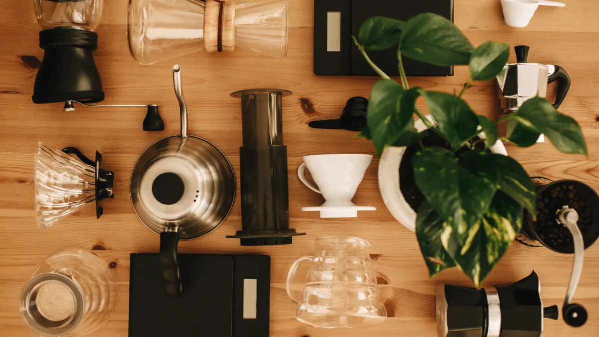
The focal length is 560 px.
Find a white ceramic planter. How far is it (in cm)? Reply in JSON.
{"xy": [394, 179], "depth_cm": 69.5}
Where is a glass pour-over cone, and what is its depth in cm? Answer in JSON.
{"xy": [68, 183], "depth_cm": 76.2}
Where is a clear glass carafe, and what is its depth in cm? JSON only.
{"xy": [338, 286], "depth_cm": 72.7}
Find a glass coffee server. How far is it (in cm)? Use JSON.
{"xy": [68, 294], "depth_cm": 72.8}
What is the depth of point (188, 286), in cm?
78.3
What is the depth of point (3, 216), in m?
0.809
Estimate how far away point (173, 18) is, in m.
0.761
